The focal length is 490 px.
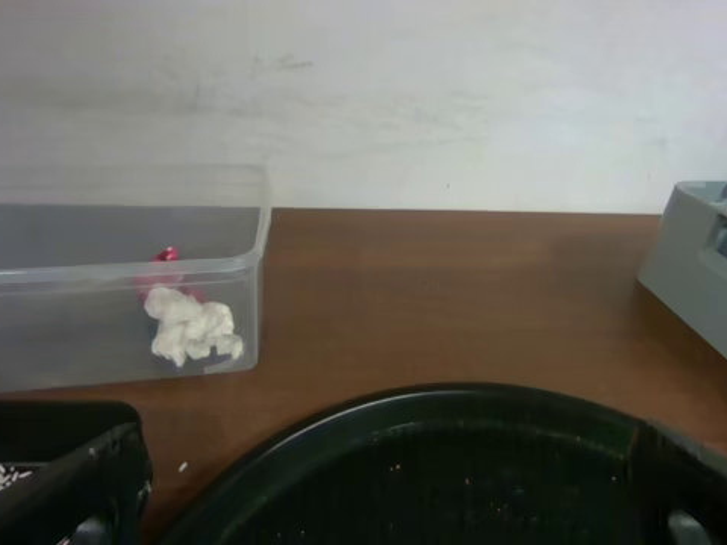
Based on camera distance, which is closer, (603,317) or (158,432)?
(158,432)

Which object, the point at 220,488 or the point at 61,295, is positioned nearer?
the point at 220,488

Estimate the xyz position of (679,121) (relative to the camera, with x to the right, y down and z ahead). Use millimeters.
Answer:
(388, -185, 578)

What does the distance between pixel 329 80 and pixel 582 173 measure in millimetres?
332

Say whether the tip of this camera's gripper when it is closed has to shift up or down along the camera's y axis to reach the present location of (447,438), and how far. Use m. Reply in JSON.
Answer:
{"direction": "down", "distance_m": 0.070}

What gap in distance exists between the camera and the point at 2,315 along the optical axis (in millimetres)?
296

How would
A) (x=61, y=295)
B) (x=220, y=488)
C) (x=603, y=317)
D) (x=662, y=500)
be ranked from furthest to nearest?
(x=603, y=317) → (x=61, y=295) → (x=220, y=488) → (x=662, y=500)

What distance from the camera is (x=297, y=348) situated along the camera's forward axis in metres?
0.389

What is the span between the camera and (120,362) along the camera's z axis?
0.331m

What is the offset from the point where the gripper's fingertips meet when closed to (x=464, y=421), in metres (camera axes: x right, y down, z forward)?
(0.062, 0.064, 0.223)

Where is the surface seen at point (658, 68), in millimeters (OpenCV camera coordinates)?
(341, -236, 546)

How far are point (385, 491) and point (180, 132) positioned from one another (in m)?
0.464

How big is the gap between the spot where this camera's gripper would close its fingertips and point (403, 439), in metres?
0.221

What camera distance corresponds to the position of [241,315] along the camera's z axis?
32.4cm

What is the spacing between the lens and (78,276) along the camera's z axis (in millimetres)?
289

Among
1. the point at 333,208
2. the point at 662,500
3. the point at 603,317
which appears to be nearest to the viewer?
the point at 662,500

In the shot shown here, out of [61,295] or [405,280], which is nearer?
[61,295]

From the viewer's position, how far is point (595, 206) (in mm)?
632

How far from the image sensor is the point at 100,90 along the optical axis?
54.4 centimetres

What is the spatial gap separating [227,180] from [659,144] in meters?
0.534

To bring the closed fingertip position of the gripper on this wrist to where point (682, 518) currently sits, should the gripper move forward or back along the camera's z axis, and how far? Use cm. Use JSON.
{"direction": "back", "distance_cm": 1.8}

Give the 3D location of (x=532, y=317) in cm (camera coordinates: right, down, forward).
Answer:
(15.2, 4.0, 43.3)

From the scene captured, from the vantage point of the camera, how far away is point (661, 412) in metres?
0.332

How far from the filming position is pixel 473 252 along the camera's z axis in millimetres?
538

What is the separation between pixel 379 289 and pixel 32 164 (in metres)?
0.433

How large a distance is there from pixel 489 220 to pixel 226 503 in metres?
0.469

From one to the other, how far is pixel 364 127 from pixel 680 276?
365 mm
